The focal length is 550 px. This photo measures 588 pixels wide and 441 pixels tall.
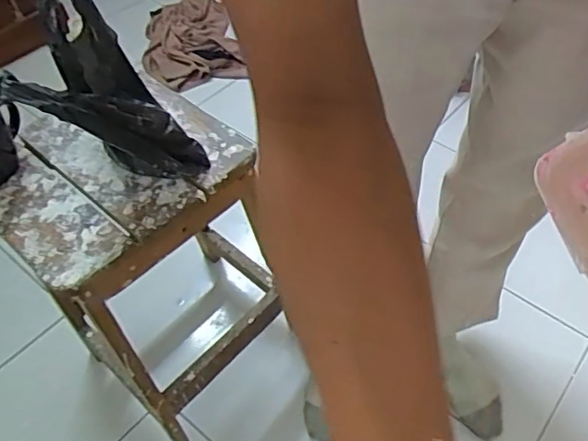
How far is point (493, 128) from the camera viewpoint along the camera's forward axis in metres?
0.640

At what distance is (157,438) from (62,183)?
53.2cm

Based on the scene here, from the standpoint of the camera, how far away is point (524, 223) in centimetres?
77.0

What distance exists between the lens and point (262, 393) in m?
1.112

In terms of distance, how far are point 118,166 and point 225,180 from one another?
13.7 centimetres

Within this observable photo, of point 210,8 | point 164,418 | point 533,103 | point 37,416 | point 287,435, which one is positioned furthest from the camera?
point 210,8

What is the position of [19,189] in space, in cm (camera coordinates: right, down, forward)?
(-34.1, -4.0, 76.3)

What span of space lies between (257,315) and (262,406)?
23.2cm

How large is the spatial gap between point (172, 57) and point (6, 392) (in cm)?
109.2

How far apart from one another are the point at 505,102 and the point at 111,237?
19.28 inches

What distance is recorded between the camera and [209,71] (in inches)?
69.08

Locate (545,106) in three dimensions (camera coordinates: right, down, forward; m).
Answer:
(0.280, -0.127, 0.578)

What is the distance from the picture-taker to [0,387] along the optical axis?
1.155 m

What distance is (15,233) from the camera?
0.713 meters

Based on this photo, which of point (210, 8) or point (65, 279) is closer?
point (65, 279)

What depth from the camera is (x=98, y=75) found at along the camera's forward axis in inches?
26.96

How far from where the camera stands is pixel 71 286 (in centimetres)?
66.3

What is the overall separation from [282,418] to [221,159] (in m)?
0.549

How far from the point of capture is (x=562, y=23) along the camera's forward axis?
1.691ft

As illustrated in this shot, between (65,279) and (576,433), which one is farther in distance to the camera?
(576,433)

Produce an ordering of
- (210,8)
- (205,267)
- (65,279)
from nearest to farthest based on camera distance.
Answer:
1. (65,279)
2. (205,267)
3. (210,8)

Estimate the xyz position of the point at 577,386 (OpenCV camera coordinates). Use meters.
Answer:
(0.549, 0.323, 1.011)

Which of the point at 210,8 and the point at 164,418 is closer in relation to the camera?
the point at 164,418
